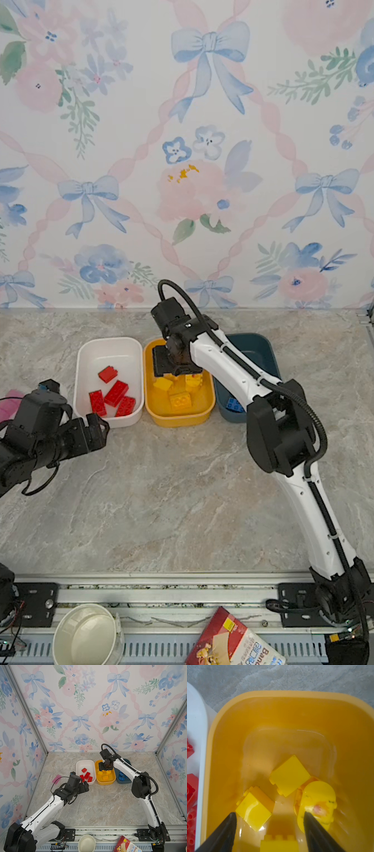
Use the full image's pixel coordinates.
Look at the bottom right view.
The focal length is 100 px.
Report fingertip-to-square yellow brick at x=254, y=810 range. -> The gap between the jaw tips and the square yellow brick at x=254, y=810 is about 0.045 m.
